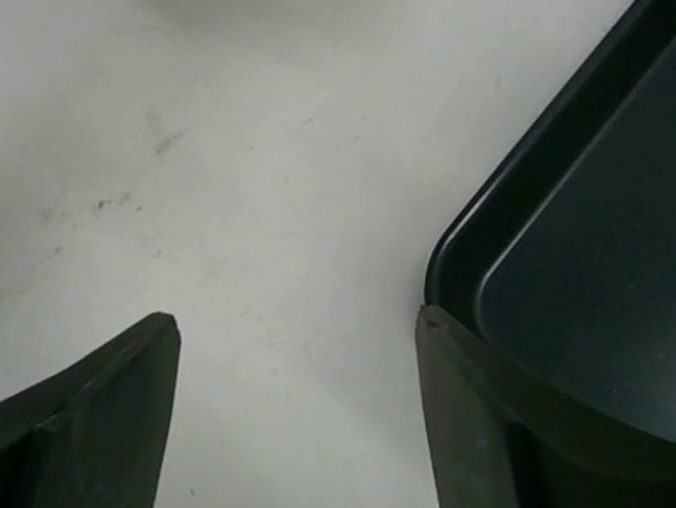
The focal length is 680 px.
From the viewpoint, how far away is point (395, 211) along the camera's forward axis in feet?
0.983

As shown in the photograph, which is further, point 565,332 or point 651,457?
point 565,332

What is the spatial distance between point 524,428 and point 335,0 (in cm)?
32.1

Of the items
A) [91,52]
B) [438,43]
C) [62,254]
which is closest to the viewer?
[438,43]

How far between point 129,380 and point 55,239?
289 millimetres

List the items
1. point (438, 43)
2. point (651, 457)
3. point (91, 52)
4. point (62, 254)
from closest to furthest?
point (651, 457)
point (438, 43)
point (62, 254)
point (91, 52)

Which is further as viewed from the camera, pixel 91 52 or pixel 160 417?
pixel 91 52

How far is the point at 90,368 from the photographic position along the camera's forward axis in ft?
0.351

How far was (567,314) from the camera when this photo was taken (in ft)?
0.843

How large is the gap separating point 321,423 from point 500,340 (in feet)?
0.259

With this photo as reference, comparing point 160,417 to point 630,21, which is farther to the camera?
point 630,21

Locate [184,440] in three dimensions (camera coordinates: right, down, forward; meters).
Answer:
(-0.067, 0.081, 0.295)

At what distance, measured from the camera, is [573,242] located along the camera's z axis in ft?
0.873

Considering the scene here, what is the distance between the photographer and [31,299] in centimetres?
35.9

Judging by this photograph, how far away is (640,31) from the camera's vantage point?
0.892 feet

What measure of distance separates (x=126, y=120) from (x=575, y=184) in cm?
25.0

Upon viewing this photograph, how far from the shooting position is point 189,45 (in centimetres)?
39.0

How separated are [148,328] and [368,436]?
15.7cm

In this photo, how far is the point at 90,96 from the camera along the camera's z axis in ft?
1.329

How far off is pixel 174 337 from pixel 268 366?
0.503 ft

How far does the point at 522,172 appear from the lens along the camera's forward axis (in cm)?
26.7

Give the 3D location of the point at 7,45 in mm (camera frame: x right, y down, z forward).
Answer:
(-231, -146, 459)

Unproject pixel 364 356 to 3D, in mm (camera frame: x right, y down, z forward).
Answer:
(11, 42, 280)
